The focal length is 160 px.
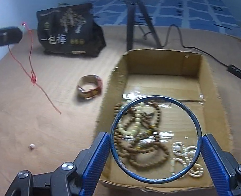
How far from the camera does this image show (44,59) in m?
0.50

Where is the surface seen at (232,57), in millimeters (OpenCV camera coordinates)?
(321, -119, 381)

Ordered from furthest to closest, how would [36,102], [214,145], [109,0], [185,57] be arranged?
1. [109,0]
2. [36,102]
3. [185,57]
4. [214,145]

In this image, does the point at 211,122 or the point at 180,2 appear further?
the point at 180,2

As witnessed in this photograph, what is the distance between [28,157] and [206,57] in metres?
0.49

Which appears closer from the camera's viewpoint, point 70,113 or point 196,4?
point 70,113

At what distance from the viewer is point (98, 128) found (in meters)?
0.22

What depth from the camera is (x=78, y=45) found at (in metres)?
0.44

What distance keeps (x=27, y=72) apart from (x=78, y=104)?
26.4cm

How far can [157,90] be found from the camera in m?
0.32

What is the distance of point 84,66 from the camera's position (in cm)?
43.2

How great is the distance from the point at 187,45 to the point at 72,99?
354mm

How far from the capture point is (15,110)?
359mm

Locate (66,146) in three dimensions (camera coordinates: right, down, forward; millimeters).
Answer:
(-101, 87, 277)

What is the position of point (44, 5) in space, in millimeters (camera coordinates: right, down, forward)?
(-461, -502, 745)

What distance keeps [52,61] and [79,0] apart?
803 mm

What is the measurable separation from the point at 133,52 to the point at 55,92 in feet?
0.68

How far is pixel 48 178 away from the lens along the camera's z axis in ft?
0.24

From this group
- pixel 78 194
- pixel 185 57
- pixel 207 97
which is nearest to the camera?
pixel 78 194

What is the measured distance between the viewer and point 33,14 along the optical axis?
705mm

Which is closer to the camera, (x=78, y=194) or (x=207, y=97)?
(x=78, y=194)

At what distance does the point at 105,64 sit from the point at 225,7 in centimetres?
90.0

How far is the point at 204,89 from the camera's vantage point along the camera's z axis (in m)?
0.28
